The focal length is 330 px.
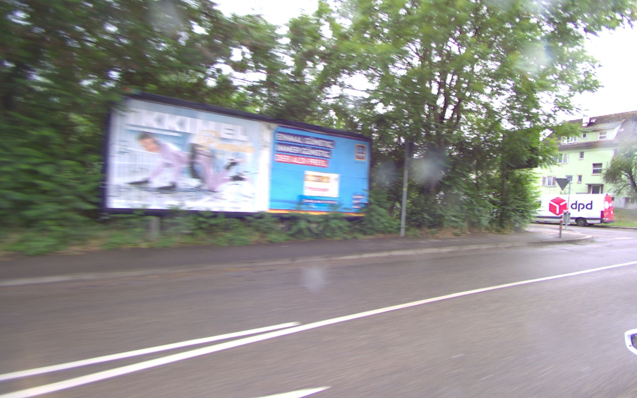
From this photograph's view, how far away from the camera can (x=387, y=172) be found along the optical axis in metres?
12.6

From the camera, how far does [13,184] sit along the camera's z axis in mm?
6640

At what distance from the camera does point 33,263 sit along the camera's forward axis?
6196mm

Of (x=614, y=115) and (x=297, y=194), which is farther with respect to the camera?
(x=614, y=115)

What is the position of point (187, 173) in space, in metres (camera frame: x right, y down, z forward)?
(-3.37, -0.64, 8.55)

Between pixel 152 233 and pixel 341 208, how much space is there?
5.54m

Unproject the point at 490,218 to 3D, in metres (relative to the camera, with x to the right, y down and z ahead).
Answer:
(8.05, 0.86, 15.36)

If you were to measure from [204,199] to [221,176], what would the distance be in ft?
2.46

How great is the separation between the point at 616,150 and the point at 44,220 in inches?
1729

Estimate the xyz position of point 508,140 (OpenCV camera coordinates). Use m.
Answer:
(6.95, -2.07, 12.02)

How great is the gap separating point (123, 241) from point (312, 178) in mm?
5321

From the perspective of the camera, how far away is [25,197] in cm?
701

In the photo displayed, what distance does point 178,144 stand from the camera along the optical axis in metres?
8.41

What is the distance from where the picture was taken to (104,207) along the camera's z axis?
760 centimetres

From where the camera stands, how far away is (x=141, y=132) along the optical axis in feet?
26.2

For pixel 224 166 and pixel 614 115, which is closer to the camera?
pixel 224 166

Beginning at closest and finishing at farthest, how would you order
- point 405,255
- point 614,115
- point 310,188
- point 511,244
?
point 405,255 → point 310,188 → point 511,244 → point 614,115

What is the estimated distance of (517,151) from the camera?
13.9 metres

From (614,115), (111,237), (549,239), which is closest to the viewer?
(111,237)

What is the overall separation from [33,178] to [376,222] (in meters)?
8.93

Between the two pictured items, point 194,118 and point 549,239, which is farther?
point 549,239

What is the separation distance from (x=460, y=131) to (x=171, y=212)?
12.3 m

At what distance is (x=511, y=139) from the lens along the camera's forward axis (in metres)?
12.0
